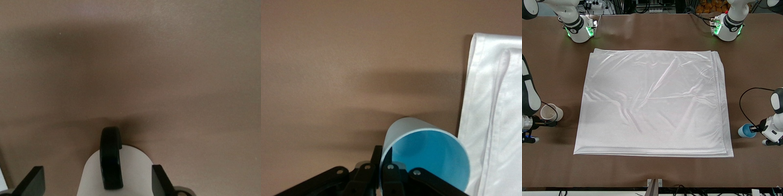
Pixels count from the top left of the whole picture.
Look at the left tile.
the cream ceramic mug at pixel (x=114, y=184) left-right offset from the fingertips - 1.3 centimeters right
required vertical fingertip shift to the cream ceramic mug at pixel (x=114, y=184), wrist frame - 0.6 centimeters down
